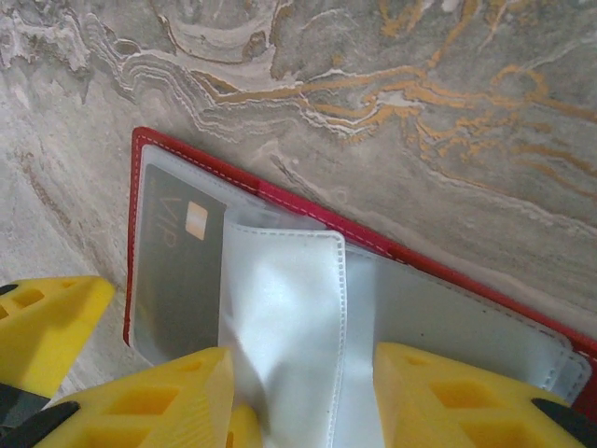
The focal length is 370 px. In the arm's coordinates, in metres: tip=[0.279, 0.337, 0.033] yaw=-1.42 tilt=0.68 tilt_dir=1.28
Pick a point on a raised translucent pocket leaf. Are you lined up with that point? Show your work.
Raised translucent pocket leaf: pixel (285, 317)
Spot straight below the gripper: (321, 349)
Error right in the image ≈ -0.009 m
Error up in the image ≈ 0.009 m
Image right, in the arm's axes = (cos(yaw), sin(yaw)) = (cos(-1.42), sin(-1.42)) = (0.150, -0.989)
Image up, in the arm's axes = (-sin(yaw), cos(yaw)) = (0.989, 0.150)
Move = error right · image right + error up · image up = -0.009 · (0.150, -0.989) + 0.009 · (0.989, 0.150) = (0.008, 0.010) m
Goal = tip + move = (0.279, 0.337) + (0.008, 0.010) = (0.287, 0.347) m
Length of the move = √(0.008² + 0.010²) = 0.013 m
Lined up (within 0.02 m)? 0.013 < 0.02, so yes
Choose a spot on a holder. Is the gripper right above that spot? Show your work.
Holder: pixel (420, 262)
Spot straight below the gripper: (321, 349)
Error right in the image ≈ 0.023 m
Error up in the image ≈ 0.027 m
Image right, in the arm's axes = (cos(yaw), sin(yaw)) = (cos(-1.42), sin(-1.42)) = (0.150, -0.989)
Image up, in the arm's axes = (-sin(yaw), cos(yaw)) = (0.989, 0.150)
Move = error right · image right + error up · image up = 0.023 · (0.150, -0.989) + 0.027 · (0.989, 0.150) = (0.030, -0.019) m
Goal = tip + move = (0.279, 0.337) + (0.030, -0.019) = (0.309, 0.318) m
Length of the move = √(0.030² + (-0.019)²) = 0.036 m
Lined up (within 0.02 m)? 0.036 ≥ 0.02, so no
